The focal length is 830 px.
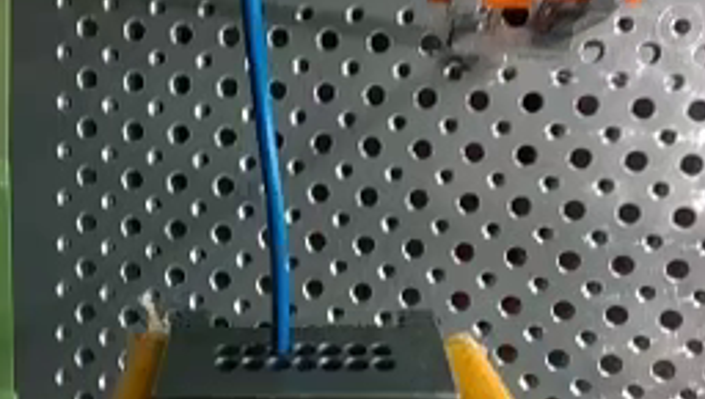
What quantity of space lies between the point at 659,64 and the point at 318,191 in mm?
138

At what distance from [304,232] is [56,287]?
0.11 m

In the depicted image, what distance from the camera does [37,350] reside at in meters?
0.36

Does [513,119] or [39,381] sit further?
[39,381]

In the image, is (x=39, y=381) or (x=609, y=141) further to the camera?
(x=39, y=381)

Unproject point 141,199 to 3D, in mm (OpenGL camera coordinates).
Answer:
(-89, 0, -345)

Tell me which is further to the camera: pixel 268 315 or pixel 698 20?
pixel 268 315

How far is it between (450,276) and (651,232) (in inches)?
3.06

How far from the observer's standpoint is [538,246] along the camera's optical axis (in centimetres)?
33.4

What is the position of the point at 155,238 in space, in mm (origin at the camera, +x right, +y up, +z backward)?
(-84, -16, -347)

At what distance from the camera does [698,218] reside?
1.074ft

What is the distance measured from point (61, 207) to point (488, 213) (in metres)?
0.18

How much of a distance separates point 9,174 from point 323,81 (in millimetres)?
142

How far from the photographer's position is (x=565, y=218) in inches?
13.04

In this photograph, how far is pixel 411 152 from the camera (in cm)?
33.3

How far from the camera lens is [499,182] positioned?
0.34 metres

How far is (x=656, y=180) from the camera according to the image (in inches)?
12.88

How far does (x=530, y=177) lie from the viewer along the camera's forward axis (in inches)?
13.02

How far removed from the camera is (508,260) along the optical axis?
347 millimetres

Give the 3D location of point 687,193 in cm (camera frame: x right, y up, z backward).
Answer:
(12.7, 0.2, -32.7)

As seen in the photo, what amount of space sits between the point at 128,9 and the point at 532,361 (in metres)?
0.22
